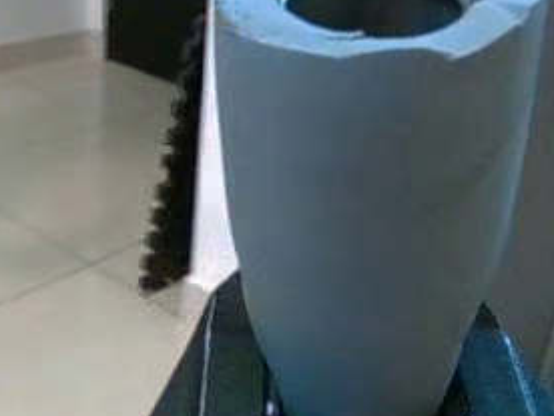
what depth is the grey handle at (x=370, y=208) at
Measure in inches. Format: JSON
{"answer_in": 2.4}

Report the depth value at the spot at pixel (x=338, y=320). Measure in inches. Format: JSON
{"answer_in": 2.5}

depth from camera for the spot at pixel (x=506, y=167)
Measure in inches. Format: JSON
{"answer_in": 2.5}

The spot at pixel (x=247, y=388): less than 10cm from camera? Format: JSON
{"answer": true}

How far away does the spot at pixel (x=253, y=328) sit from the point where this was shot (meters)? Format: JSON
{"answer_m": 0.071}

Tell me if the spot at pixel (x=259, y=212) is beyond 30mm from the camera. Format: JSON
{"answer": true}

